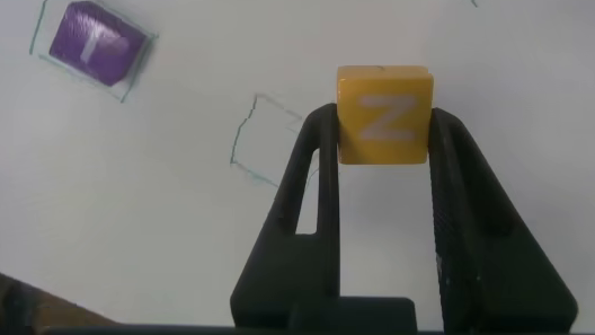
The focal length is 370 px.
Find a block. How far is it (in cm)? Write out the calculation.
Position in the image: (384, 93)
Edge pixels: (384, 67), (384, 164)
Span in the image = 164 - 67 = 97 px
Actual span: about 3.2 cm
Distance from the camera = focal length * actual span / span in the image = 370 * 3.2 / 97 = 12.2 cm
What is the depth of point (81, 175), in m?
0.22
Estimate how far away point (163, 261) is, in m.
0.25
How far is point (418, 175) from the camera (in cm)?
23.2
